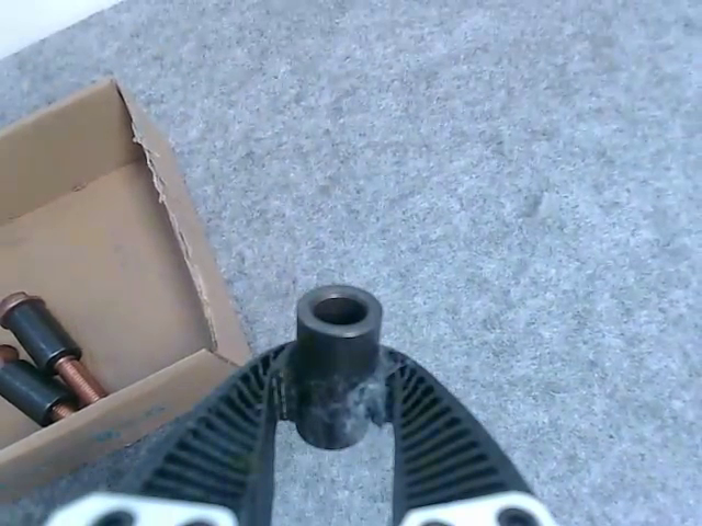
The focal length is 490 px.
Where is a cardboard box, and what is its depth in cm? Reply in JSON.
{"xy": [103, 240], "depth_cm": 26.3}
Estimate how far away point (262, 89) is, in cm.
29.2
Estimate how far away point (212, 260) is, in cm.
23.7
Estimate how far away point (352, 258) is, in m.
0.242
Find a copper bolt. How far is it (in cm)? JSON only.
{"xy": [74, 373], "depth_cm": 22.6}
